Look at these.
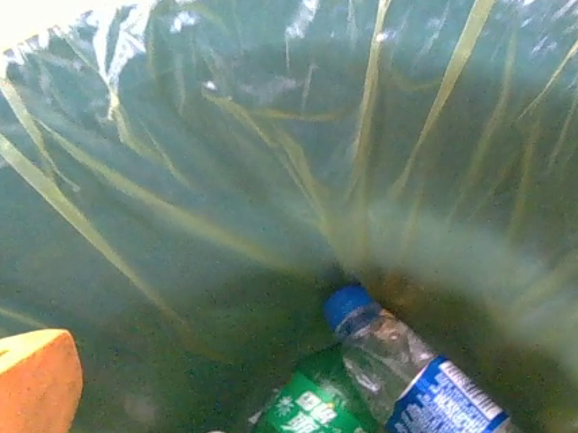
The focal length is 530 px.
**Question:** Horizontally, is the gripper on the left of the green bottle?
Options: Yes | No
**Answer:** No

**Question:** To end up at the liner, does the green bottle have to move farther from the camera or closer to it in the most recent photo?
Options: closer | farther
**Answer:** closer

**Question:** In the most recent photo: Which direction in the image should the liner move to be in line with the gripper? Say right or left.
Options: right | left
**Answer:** left

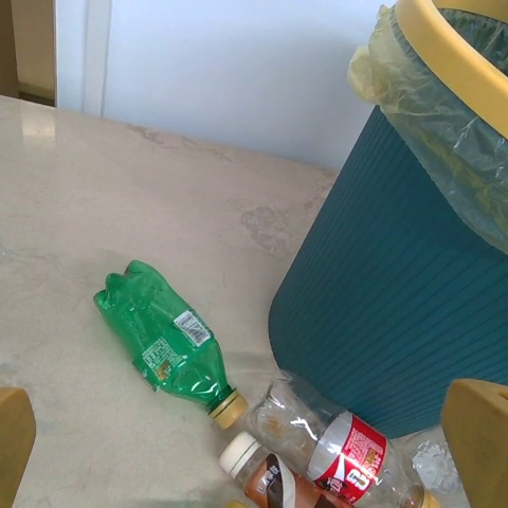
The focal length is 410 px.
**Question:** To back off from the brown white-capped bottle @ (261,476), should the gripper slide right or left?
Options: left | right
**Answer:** left

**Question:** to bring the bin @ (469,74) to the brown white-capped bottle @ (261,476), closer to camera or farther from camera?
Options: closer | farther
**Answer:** farther

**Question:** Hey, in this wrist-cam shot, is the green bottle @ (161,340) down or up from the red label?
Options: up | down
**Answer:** up

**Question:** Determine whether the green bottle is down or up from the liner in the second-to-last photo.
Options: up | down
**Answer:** down

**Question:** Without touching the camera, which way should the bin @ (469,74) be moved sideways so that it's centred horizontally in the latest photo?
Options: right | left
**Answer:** left

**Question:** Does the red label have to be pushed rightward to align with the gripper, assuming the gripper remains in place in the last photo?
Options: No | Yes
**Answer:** No

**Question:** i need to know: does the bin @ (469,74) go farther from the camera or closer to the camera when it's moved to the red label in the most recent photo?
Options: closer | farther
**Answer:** farther

